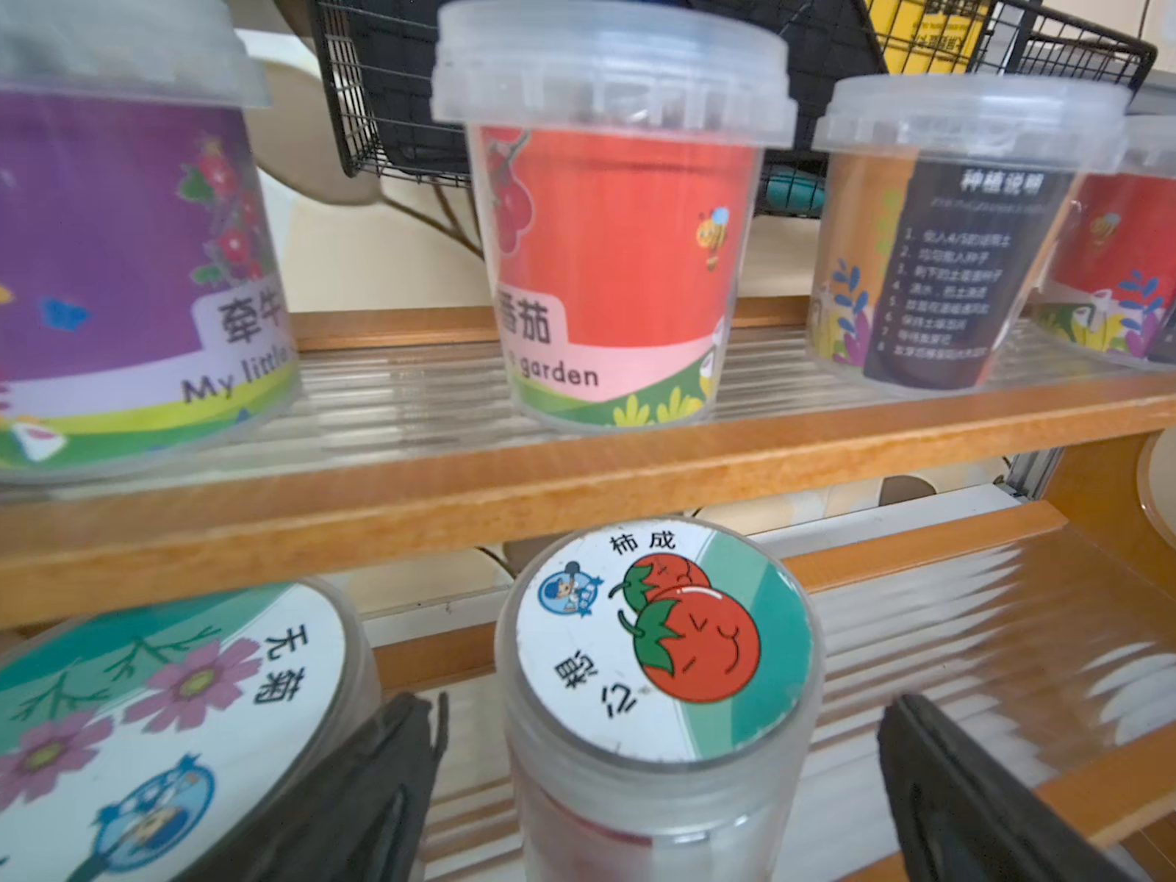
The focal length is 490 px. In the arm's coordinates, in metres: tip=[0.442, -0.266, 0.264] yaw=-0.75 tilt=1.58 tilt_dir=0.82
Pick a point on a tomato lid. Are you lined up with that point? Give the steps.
Tomato lid: at (658, 650)
Going straight down, the gripper lands at: (657, 751)
Error right in the image ≈ 0.000 m
Error up in the image ≈ 0.022 m
Image right, in the arm's axes = (cos(yaw), sin(yaw)) = (cos(-0.75), sin(-0.75)) = (0.732, -0.682)
Image up, in the arm's axes = (-sin(yaw), cos(yaw)) = (0.682, 0.732)
Move = error right × image right + error up × image up = 0.000 × (0.732, -0.682) + 0.022 × (0.682, 0.732) = (0.015, 0.016) m
New position = tip + move = (0.442, -0.266) + (0.015, 0.016) = (0.457, -0.250) m
Length of the move = √(0.015² + 0.016²) = 0.022 m
Lined up (within 0.02 m)? 0.022 ≥ 0.02, so no
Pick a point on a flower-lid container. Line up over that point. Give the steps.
Flower-lid container: at (148, 726)
Going straight down, the gripper lands at: (657, 751)
Error right in the image ≈ -0.102 m
Error up in the image ≈ 0.001 m
Image right, in the arm's axes = (cos(yaw), sin(yaw)) = (cos(-0.75), sin(-0.75)) = (0.732, -0.682)
Image up, in the arm's axes = (-sin(yaw), cos(yaw)) = (0.682, 0.732)
Move = error right × image right + error up × image up = -0.102 × (0.732, -0.682) + 0.001 × (0.682, 0.732) = (-0.074, 0.070) m
New position = tip + move = (0.442, -0.266) + (-0.074, 0.070) = (0.368, -0.196) m
Length of the move = √((-0.074)² + 0.070²) = 0.102 m
Already lined up (within 0.02 m)? 0.102 ≥ 0.02, so no
